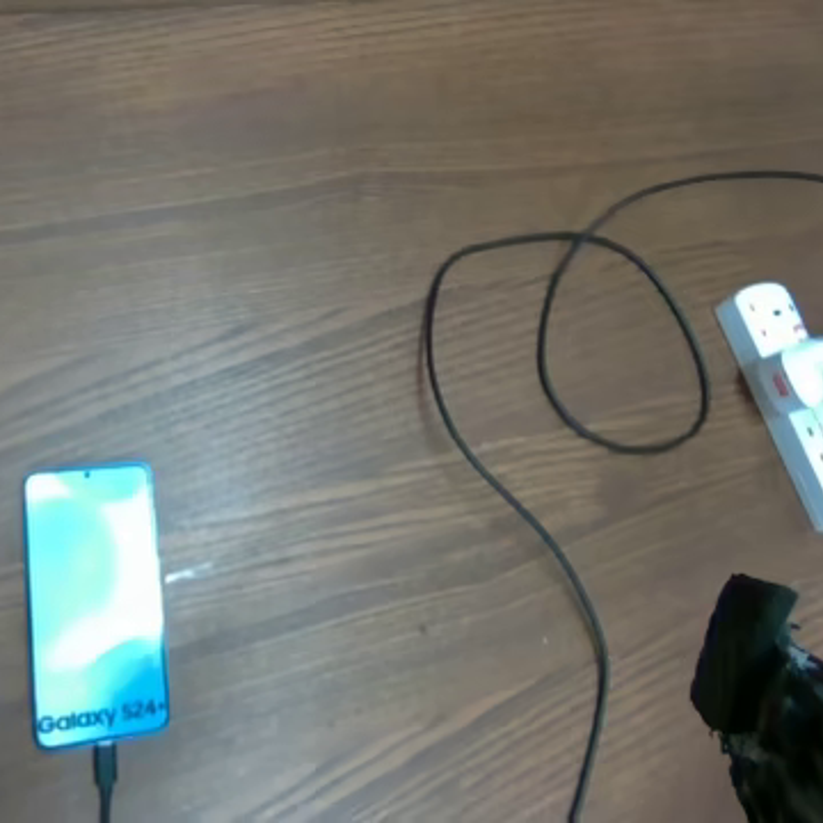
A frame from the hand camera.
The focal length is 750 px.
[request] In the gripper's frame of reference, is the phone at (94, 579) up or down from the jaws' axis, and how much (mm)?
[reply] 210 millimeters down.
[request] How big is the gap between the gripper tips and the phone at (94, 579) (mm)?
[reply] About 374 millimeters.
